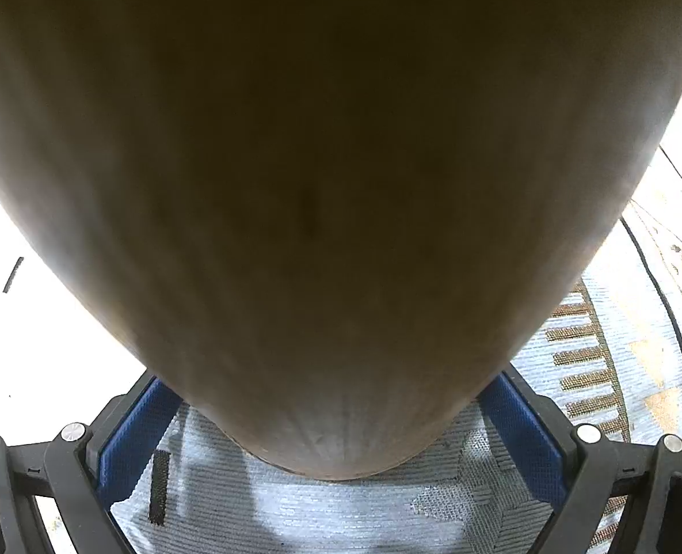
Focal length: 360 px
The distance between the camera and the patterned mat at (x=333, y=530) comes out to 88 mm.
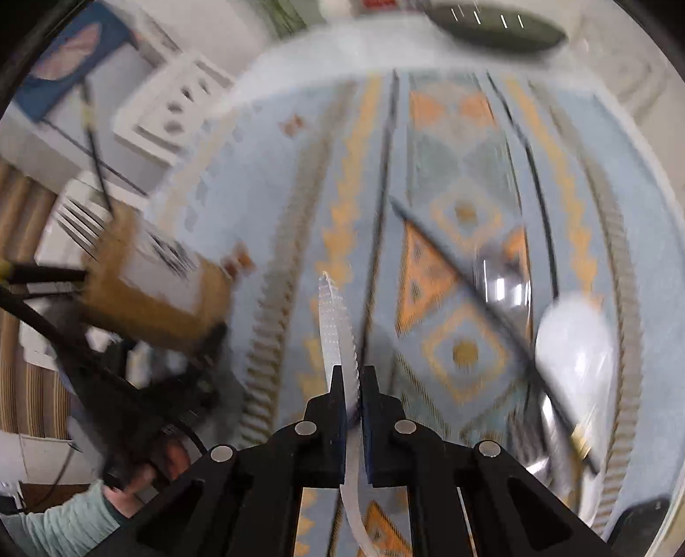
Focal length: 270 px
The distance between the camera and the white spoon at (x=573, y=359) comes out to 115 mm.
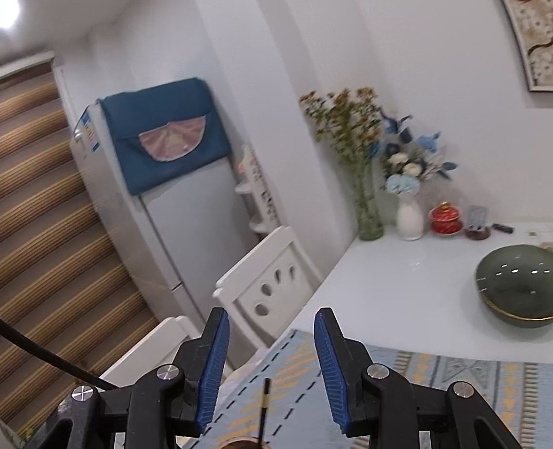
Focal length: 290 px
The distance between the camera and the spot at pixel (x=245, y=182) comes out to 1167 mm.
